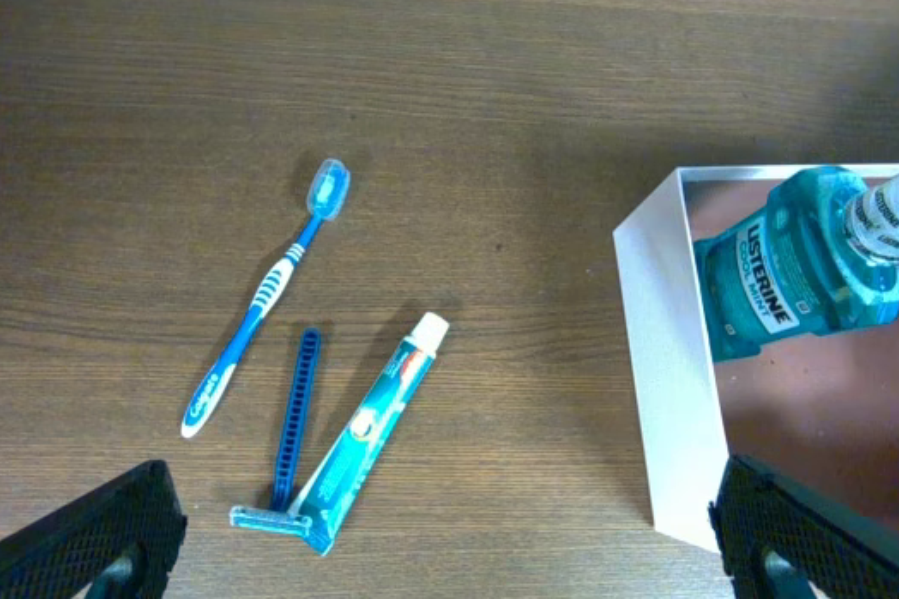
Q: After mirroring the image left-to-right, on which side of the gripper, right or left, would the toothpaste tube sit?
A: Right.
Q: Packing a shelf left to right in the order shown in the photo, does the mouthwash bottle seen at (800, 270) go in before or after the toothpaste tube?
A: After.
